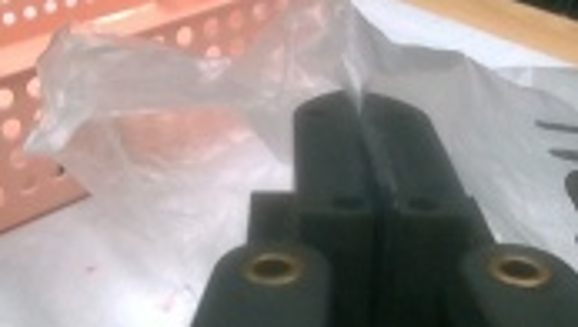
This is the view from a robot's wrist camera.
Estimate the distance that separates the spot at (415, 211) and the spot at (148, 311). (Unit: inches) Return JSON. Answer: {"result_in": 9.2}
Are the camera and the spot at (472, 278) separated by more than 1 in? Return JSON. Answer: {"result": true}
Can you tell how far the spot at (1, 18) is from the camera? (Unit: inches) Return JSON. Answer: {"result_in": 19.4}
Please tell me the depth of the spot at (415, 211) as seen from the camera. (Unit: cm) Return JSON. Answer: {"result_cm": 8.1}
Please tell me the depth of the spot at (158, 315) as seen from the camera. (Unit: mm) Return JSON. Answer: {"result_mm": 296}
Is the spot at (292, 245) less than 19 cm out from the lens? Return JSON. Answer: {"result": true}
